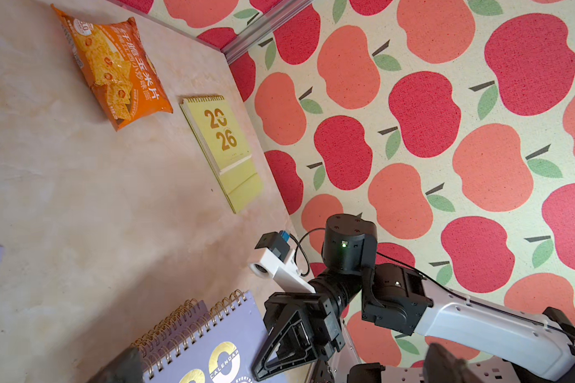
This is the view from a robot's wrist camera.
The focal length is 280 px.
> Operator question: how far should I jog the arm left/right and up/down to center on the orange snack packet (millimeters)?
left: 202 / up: 82
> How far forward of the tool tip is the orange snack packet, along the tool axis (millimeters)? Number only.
312
